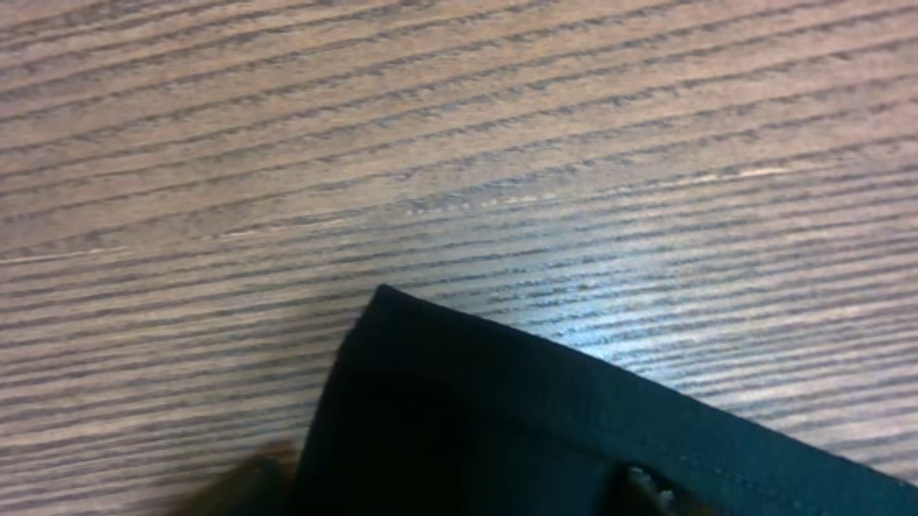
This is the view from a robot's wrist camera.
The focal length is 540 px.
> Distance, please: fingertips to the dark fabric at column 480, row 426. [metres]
Approximately 0.012 m.
